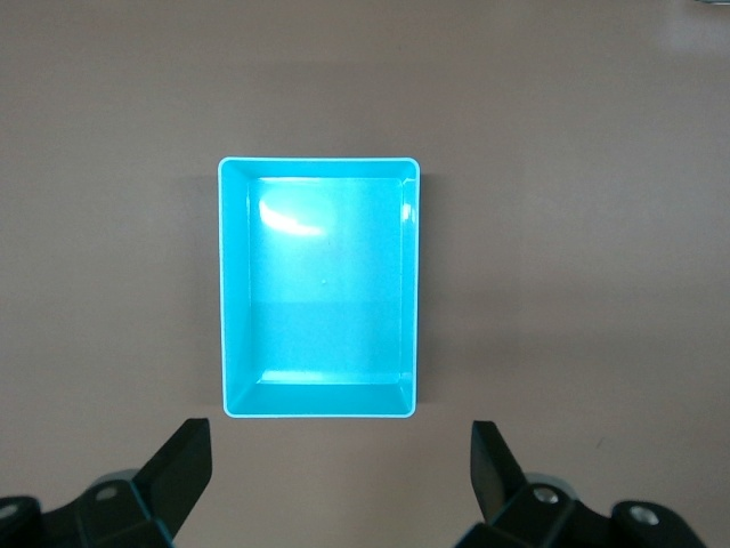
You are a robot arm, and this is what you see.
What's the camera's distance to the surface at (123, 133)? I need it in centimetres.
It's roughly 61.6 cm from the lens.
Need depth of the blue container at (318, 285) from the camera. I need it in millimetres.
Looks like 641 mm.
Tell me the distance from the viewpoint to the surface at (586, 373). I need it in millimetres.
Close to 661 mm.
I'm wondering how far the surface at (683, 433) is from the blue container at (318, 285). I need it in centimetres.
Around 60.2 cm.
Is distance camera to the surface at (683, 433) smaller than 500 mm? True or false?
False
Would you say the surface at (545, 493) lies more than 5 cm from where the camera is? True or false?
True
